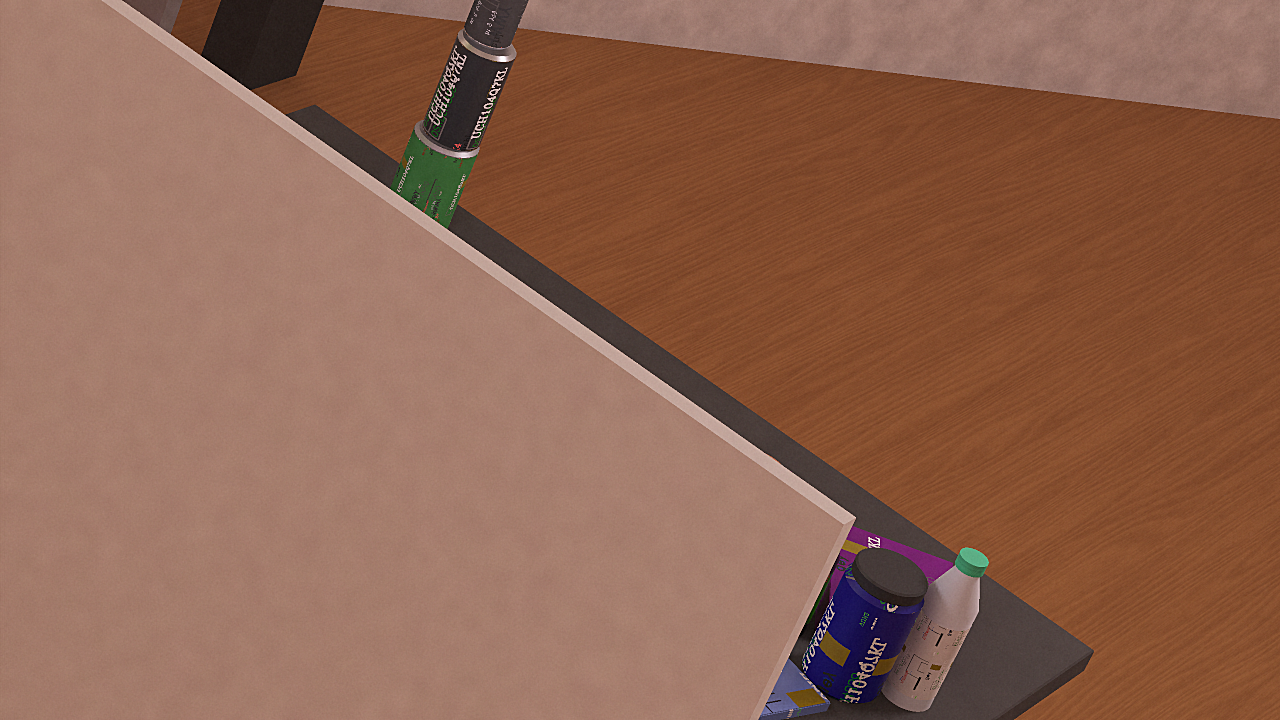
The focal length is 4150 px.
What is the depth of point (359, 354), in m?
3.494
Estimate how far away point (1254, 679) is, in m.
5.809
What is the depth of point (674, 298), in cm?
610.9
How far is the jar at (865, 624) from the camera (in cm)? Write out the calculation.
Actual size ~ 15.4 cm
Opposite edges: (830, 696), (901, 554)
Size in the image = sqrt((901 - 830)**2 + (696 - 554)**2) = 159 px
Distance = focal length * actual size / size in the image = 4150 * 15.4 / 159 = 401.9 cm
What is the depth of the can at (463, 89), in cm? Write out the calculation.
Actual size ~ 6.6 cm
Opposite edges: (439, 80), (496, 103)
Size in the image = sqrt((496 - 439)**2 + (103 - 80)**2) = 61 px
Distance = focal length * actual size / size in the image = 4150 * 6.6 / 61 = 449.0 cm
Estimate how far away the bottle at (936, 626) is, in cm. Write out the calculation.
Actual size ~ 4.9 cm
Opposite edges: (917, 618), (963, 639)
Size in the image = sqrt((963 - 917)**2 + (639 - 618)**2) = 51 px
Distance = focal length * actual size / size in the image = 4150 * 4.9 / 51 = 398.7 cm
